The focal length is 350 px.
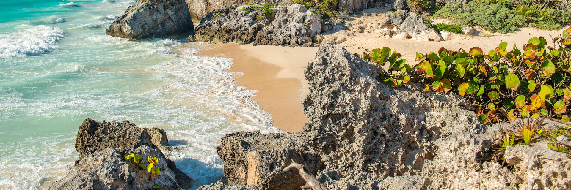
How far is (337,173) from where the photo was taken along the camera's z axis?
3250 millimetres

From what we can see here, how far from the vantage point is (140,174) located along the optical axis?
3.38m

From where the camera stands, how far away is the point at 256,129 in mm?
6559

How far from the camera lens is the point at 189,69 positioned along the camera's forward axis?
11492 millimetres

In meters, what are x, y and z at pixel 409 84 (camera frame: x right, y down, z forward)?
(1.11, -0.09, 3.12)

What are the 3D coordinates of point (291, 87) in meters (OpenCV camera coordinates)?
(0.16, -0.20, 9.28)

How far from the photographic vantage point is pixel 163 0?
62.3 ft

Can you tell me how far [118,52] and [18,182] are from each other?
10.9 metres

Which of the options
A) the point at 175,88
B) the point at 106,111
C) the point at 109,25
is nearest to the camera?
the point at 106,111

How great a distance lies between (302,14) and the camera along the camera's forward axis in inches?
618

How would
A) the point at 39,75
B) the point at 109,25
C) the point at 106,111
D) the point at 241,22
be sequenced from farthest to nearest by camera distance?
the point at 109,25, the point at 241,22, the point at 39,75, the point at 106,111

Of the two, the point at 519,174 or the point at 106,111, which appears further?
the point at 106,111

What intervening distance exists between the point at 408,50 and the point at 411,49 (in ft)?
0.76

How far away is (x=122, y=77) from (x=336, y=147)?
29.9ft

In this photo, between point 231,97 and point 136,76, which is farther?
point 136,76

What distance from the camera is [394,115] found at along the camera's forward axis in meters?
3.02

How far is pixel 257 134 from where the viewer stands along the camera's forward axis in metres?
4.16

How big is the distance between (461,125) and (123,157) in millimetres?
3098

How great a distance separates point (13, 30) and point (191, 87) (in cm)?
1675

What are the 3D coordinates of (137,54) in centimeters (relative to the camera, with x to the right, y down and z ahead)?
(-605, -166, 1417)

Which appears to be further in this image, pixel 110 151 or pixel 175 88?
pixel 175 88

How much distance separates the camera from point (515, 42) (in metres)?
12.7

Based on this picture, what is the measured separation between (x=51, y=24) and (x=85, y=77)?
15.1 meters
